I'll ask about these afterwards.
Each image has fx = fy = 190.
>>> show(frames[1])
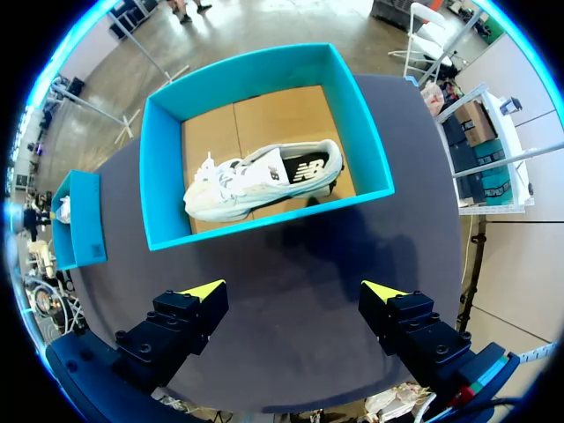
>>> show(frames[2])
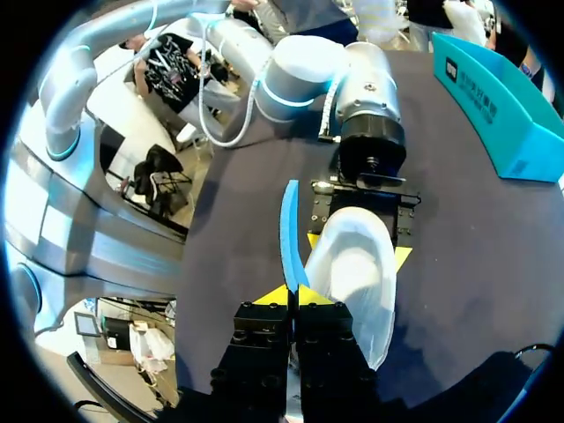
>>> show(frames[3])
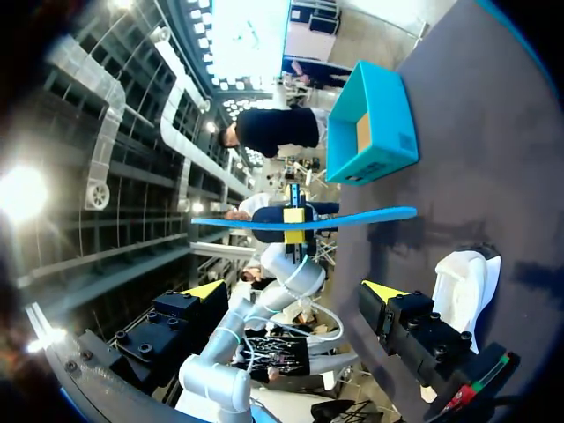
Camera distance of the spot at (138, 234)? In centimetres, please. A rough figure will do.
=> 336 cm.
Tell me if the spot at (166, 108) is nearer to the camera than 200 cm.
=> No.
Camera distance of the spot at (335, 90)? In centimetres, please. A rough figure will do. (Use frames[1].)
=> 29 cm.
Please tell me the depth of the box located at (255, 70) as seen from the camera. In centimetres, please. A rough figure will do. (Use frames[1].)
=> 27 cm.
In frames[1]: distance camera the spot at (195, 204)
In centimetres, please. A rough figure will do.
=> 29 cm.
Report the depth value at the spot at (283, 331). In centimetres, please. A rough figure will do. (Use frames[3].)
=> 312 cm.
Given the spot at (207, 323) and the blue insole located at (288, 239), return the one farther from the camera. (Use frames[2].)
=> The spot at (207, 323).
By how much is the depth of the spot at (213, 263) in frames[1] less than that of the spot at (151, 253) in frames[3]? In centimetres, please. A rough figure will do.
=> 343 cm.
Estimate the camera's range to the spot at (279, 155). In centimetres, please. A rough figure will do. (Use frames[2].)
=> 35 cm.
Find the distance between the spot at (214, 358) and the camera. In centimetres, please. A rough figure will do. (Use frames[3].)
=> 35 cm.
